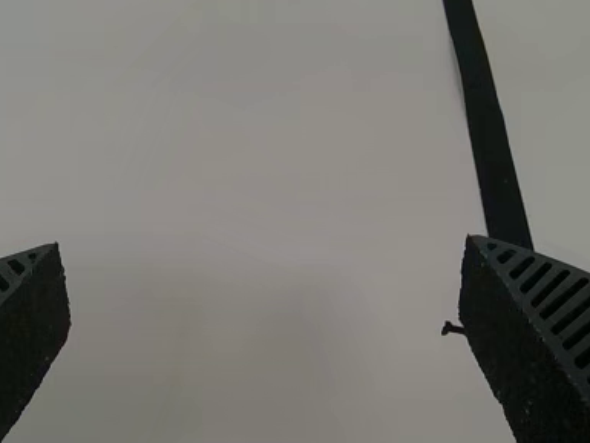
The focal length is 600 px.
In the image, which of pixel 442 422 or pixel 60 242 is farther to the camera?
pixel 60 242

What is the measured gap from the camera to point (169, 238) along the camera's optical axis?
34.8 cm

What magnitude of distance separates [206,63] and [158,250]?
177mm

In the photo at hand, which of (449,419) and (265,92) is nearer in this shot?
(449,419)

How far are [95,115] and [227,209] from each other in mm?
131

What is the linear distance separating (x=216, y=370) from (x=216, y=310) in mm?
35

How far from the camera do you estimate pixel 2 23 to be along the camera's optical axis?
49.8 cm

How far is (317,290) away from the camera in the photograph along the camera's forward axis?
32.3 cm

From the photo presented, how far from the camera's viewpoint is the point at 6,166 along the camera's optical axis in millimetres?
389

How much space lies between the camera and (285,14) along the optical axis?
1.639 feet

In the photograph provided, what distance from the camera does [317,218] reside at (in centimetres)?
35.6

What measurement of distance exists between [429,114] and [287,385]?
0.22 meters

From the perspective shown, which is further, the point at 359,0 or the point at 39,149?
the point at 359,0

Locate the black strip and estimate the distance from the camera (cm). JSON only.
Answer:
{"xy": [483, 111], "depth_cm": 41.5}

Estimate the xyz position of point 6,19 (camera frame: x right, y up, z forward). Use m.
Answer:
(-0.235, 0.164, 0.501)

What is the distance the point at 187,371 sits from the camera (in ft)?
0.96

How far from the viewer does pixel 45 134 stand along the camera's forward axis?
1.339ft

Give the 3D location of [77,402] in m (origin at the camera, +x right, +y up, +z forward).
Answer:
(-0.104, -0.086, 0.283)
